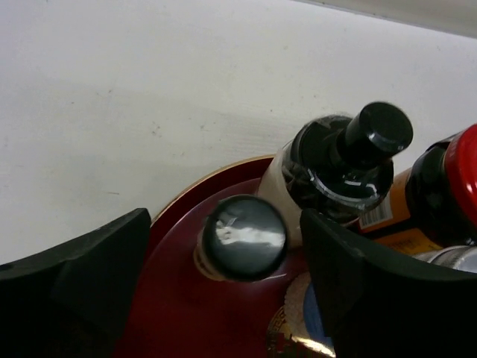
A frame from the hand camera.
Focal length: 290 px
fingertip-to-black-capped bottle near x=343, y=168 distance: 6.4 cm
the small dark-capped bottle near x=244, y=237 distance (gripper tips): 2.2 cm
